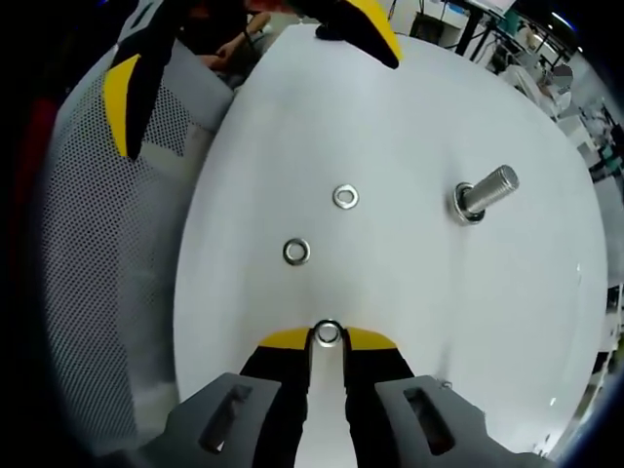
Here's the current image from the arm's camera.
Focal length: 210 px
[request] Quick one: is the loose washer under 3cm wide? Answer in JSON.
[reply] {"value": true}
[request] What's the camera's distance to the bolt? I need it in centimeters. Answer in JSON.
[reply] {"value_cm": 10.7}
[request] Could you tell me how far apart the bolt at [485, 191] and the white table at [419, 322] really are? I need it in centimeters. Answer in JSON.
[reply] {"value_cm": 10.5}
